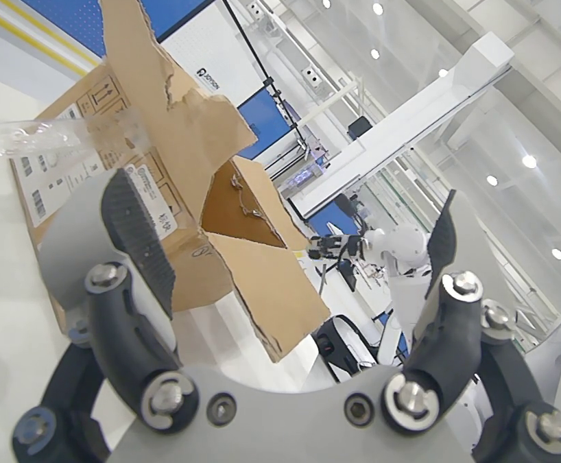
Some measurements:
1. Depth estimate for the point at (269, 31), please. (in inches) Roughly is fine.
259 in.
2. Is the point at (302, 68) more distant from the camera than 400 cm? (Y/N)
Y.
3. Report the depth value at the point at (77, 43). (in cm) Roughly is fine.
208 cm.
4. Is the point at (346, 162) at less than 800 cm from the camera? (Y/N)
Y.
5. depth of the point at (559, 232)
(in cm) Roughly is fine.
553 cm.
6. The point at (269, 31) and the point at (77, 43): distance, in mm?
5581 mm.
